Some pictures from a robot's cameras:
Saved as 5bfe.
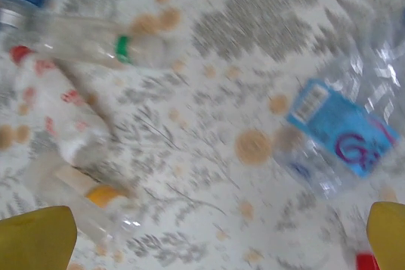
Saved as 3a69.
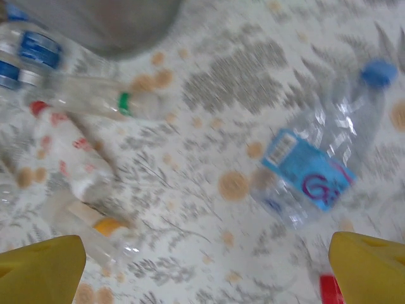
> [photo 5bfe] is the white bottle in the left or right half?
left
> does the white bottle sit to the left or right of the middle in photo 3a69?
left
